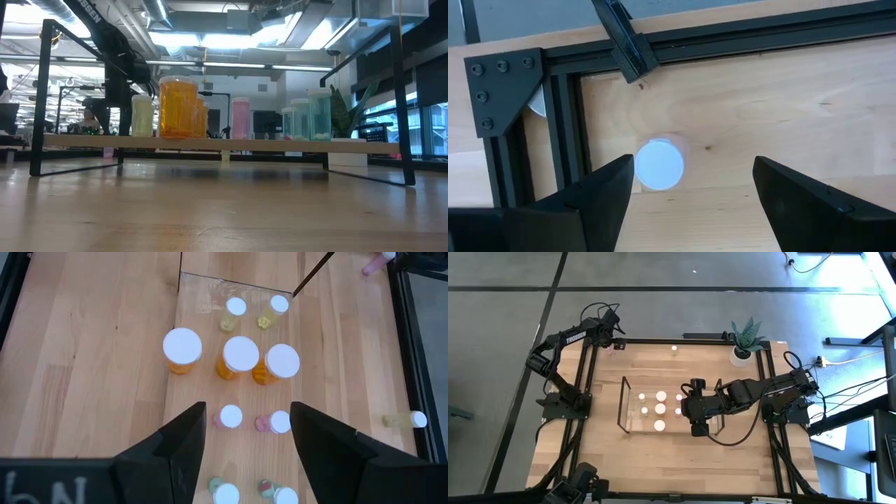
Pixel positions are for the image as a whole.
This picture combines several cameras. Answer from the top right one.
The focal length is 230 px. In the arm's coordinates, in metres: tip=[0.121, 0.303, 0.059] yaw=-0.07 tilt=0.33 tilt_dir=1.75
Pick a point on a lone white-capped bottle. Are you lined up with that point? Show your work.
Lone white-capped bottle: pixel (660, 164)
Going straight down, the gripper lands at: (695, 151)
Error right in the image ≈ -0.017 m
Error up in the image ≈ 0.000 m
Image right, in the arm's axes = (cos(yaw), sin(yaw)) = (cos(-0.07), sin(-0.07)) = (0.998, -0.070)
Image up, in the arm's axes = (-sin(yaw), cos(yaw)) = (0.070, 0.998)
Move = error right × image right + error up × image up = -0.017 × (0.998, -0.070) + 0.000 × (0.070, 0.998) = (-0.017, 0.001) m
Goal = tip + move = (0.121, 0.303) + (-0.017, 0.001) = (0.104, 0.304) m
Distance to move = √((-0.017)² + 0.001²) = 0.017 m
Lined up (within 0.02 m)? 0.017 < 0.02, so yes
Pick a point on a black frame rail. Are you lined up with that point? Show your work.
Black frame rail: pixel (560, 133)
Going straight down, the gripper lands at: (695, 151)
Error right in the image ≈ -0.100 m
Error up in the image ≈ 0.014 m
Image right, in the arm's axes = (cos(yaw), sin(yaw)) = (cos(-0.07), sin(-0.07)) = (0.998, -0.070)
Image up, in the arm's axes = (-sin(yaw), cos(yaw)) = (0.070, 0.998)
Move = error right × image right + error up × image up = -0.100 × (0.998, -0.070) + 0.014 × (0.070, 0.998) = (-0.099, 0.021) m
Goal = tip + move = (0.121, 0.303) + (-0.099, 0.021) = (0.022, 0.324) m
Distance to move = √((-0.099)² + 0.021²) = 0.101 m
Lined up (within 0.02 m)? 0.101 ≥ 0.02, so no
